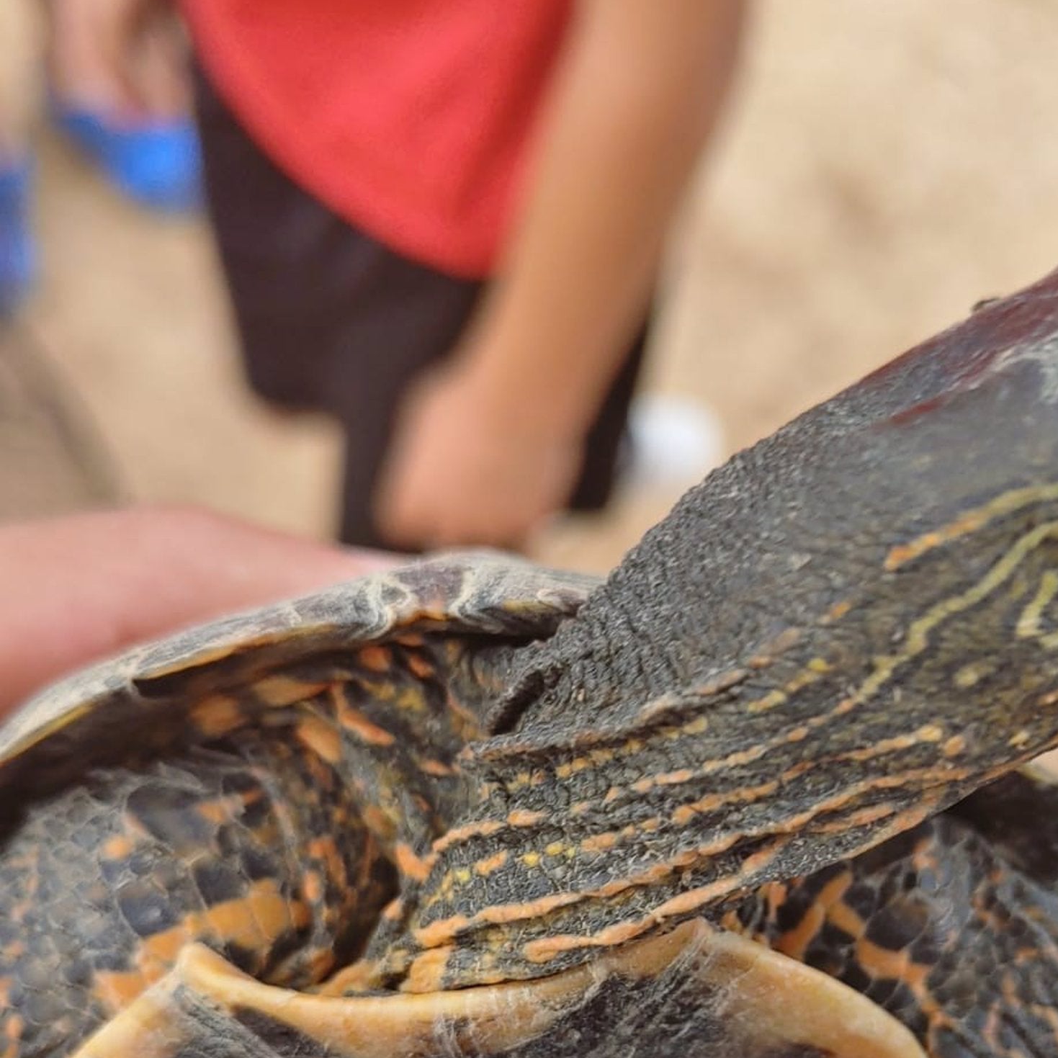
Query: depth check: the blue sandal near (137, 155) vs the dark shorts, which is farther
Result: The blue sandal
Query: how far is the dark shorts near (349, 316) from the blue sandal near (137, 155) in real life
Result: 0.473 meters
